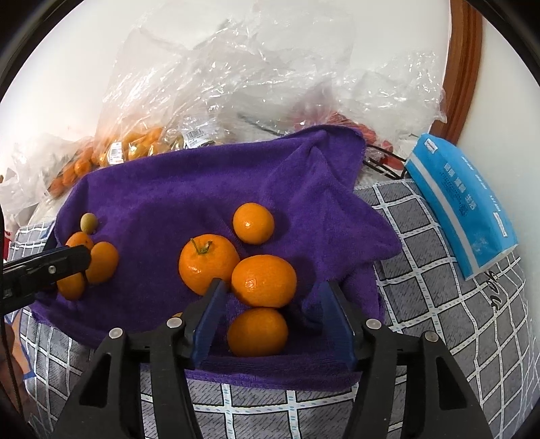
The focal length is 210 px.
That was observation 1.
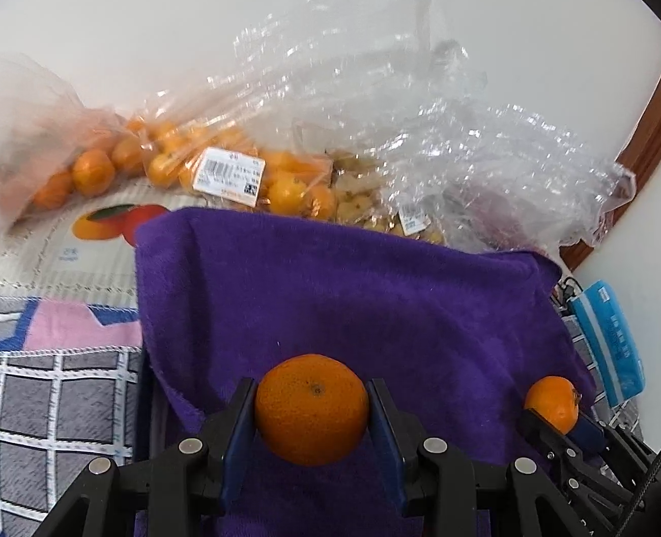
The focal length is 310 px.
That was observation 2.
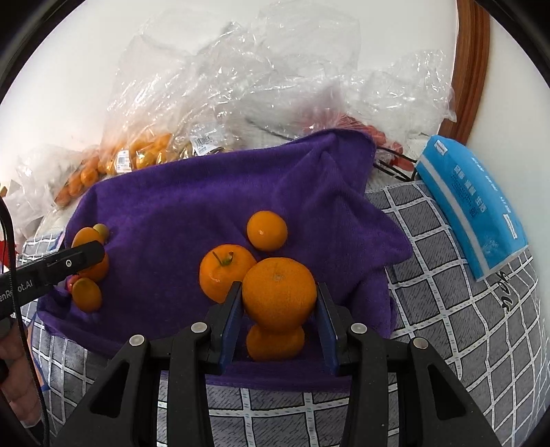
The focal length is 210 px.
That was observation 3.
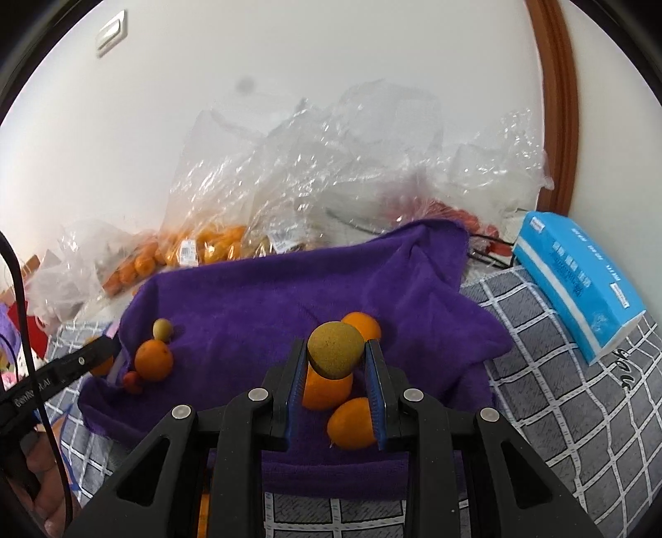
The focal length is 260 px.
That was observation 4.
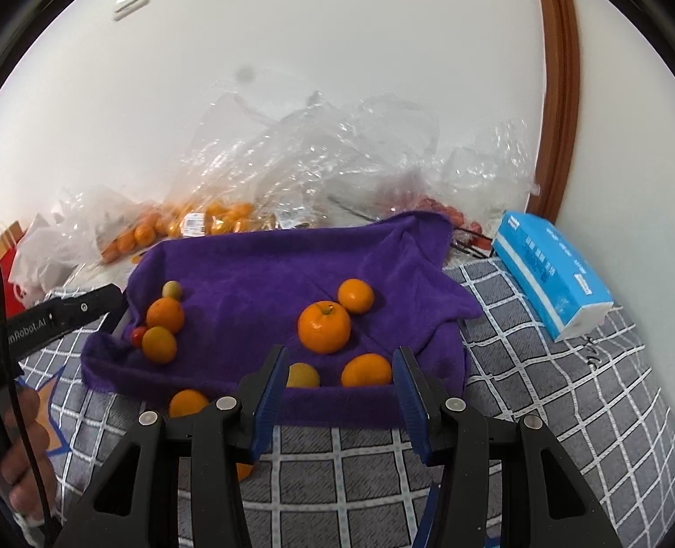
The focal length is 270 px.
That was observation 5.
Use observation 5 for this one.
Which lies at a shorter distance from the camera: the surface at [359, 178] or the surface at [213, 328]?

surface at [213, 328]

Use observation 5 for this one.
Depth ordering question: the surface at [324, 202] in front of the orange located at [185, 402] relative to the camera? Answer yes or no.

no

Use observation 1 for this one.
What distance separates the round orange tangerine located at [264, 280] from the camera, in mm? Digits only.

112

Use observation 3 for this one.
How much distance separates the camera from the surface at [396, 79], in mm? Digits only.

228

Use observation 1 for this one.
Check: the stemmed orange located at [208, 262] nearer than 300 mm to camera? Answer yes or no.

yes

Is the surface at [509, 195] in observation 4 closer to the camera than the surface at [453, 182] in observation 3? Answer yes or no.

no

